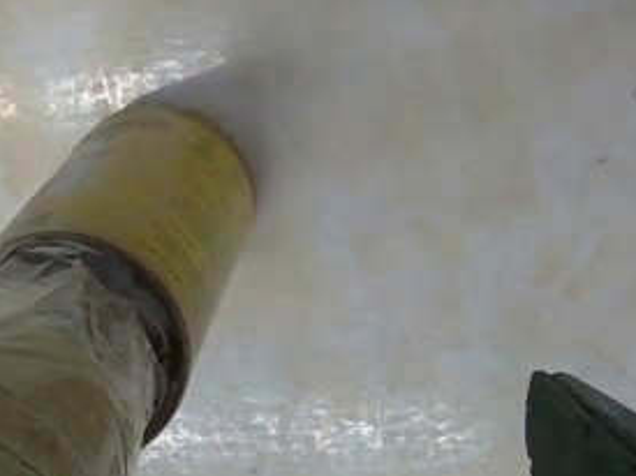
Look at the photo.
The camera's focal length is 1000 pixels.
how far away is the surface at (563, 135) from the camera in this shot

That's 0.229m.

depth from camera for the surface at (364, 322)

Around 0.248m.

What's the camera depth reading for the surface at (491, 26)?

Maybe 0.224m.

What's the distance to the surface at (334, 102) from the camera position?

It's roughly 0.232m from the lens.

